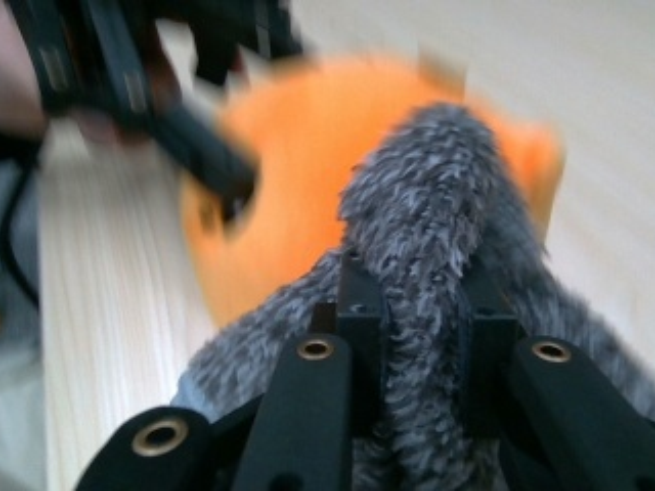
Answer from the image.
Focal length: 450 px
point-to-point distance the orange plush toy near x=320, y=134–the grey cloth near x=430, y=215 = 5.2 centimeters
the grey cloth near x=430, y=215 z-depth = 8.3 centimeters
front-most of pixel x=115, y=256, the orange plush toy near x=320, y=134 = The orange plush toy near x=320, y=134
pixel x=453, y=383 distance from lens = 7.6 centimeters
pixel x=201, y=224 range from camera = 14.7 centimeters
